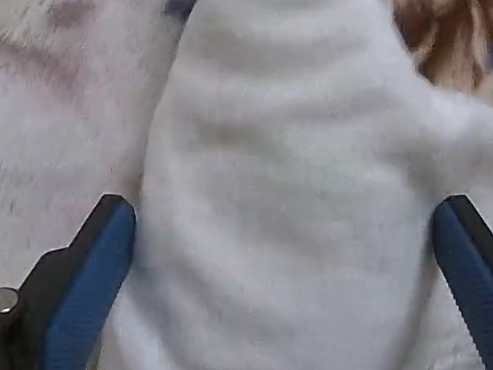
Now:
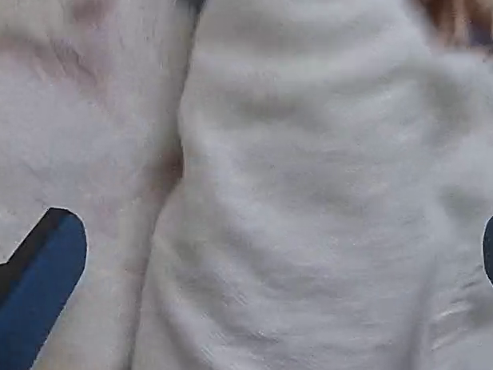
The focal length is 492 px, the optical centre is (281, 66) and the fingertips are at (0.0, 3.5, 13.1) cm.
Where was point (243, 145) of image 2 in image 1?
[202, 170]
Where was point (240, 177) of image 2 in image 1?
[196, 203]
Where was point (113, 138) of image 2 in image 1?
[89, 147]
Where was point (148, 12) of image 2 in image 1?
[131, 20]
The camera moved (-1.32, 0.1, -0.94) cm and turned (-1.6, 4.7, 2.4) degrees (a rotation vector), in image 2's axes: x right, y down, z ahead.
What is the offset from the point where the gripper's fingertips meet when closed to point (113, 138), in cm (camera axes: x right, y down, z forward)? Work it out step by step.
Match in image 1: (89, 147)
Lens distortion: significant, but it mostly cancels in the depth
With the camera's turn undone = (89, 147) rotated by (1.6, -4.7, -2.4) degrees = (45, 145)
Parallax in x = 45 - 113 = -68 px
Pixels from centre = 45 - 281 = -236 px
Depth = (focal length * move right - pixels from centre * move ahead) / parallax = (492 * (-1.32) - (-236) * (-0.94)) / (-68) = (-649.44 - 221.84) / (-68) = -871.28 / (-68) = 12.8 cm
Right of the camera: about -4.6 cm
Down from the camera: about 2.0 cm
Offset = (right, down, depth) - fingertips = (-4.6, 2.0, 12.8) - (0.0, 3.5, 13.1) = (-4.6, -1.5, -0.3) cm
Would the fingertips close on that exact spot? maybe
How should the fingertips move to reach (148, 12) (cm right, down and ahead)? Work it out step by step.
Match in image 1: (131, 20)
Lens distortion: small
With the camera's turn undone = (131, 20) rotated by (1.6, -4.7, -2.4) degrees = (83, 12)
Parallax in x = 83 - 148 = -65 px
Pixels from centre = 83 - 281 = -198 px
Depth = (focal length * move right - pixels from centre * move ahead) / parallax = (492 * (-1.32) - (-198) * (-0.94)) / (-65) = (-649.44 - 186.12) / (-65) = -835.56 / (-65) = 12.9 cm
Right of the camera: about -3.6 cm
Down from the camera: about -1.5 cm
Offset = (right, down, depth) - fingertips = (-3.6, -1.5, 12.9) - (0.0, 3.5, 13.1) = (-3.6, -5.0, -0.2) cm
Would the fingertips close on that exact spot? no
